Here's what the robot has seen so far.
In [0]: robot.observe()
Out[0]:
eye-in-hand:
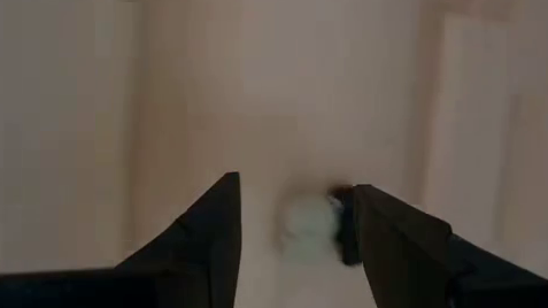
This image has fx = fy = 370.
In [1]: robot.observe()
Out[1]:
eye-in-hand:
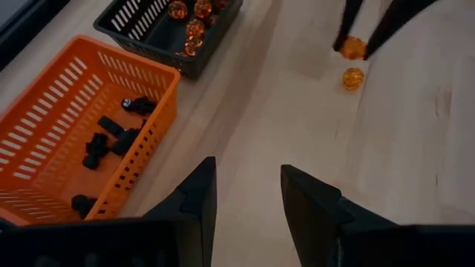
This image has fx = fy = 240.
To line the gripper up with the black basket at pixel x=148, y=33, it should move 122 millimeters left and 73 millimeters up.
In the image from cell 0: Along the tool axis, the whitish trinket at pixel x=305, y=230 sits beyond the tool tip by 48 millimeters.
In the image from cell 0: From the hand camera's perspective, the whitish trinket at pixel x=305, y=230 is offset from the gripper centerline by 41 millimeters down.
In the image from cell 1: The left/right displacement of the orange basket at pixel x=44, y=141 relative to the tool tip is 191 millimeters left.
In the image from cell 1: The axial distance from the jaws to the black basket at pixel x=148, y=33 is 220 millimeters.
